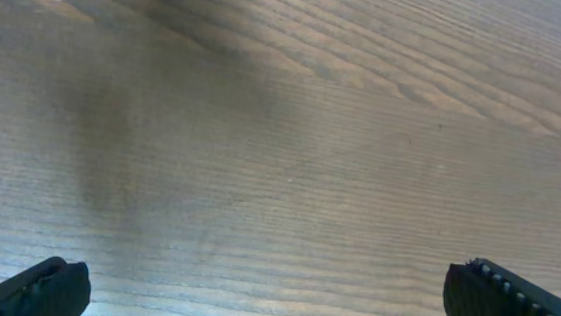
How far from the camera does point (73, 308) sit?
9.8 centimetres

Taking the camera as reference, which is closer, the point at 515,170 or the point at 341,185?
the point at 341,185

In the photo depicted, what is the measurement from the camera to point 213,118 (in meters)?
0.27

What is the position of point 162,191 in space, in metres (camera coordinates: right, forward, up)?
(-0.076, 0.253, -0.022)

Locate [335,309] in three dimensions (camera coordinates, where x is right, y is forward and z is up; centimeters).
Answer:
(4.0, 29.3, -11.1)

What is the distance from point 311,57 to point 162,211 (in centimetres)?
16.1

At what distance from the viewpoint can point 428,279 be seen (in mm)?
329

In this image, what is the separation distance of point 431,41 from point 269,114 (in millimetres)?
179

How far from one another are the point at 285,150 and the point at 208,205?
0.07 m

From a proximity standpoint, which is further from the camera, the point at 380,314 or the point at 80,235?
the point at 380,314

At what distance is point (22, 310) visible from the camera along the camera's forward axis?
0.08 m

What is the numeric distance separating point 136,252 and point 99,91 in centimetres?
10.4

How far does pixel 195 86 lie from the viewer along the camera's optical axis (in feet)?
0.88

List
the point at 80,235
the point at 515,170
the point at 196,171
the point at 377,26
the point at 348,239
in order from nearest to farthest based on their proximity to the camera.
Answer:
the point at 80,235 < the point at 196,171 < the point at 348,239 < the point at 377,26 < the point at 515,170

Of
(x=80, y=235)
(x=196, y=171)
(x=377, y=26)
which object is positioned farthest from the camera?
(x=377, y=26)

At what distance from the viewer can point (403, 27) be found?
34.8cm

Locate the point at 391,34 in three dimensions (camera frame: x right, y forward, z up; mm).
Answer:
(97, 342, 108)

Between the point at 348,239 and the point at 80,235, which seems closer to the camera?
the point at 80,235

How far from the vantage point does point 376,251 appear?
31.2 cm

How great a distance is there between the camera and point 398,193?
1.069ft

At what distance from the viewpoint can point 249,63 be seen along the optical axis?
286 millimetres

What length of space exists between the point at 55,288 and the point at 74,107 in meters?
0.18

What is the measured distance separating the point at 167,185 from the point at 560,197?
1.274 feet
